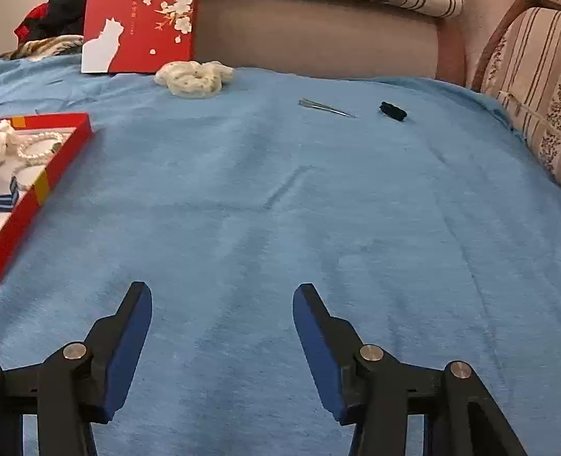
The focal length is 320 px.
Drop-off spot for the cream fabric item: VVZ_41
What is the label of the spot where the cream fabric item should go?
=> VVZ_41
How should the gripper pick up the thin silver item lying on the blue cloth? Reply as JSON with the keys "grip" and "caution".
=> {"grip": "close the fingers gently across its narrow middle", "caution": "avoid pinching the cloth underneath"}
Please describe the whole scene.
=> A blue cloth is spread over a wide, soft seat or bed, with a few small items near the back and a red-sided box of things at the left edge. A red panel with white markings stands at the back, and striped fabric shows on the right. Two dark gripper fingers reach in from the bottom.
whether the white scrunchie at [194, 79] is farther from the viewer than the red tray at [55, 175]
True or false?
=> True.
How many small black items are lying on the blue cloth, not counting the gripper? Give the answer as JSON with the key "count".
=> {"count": 1}
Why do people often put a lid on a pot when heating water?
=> A lid keeps the heat in, so the water boils sooner.
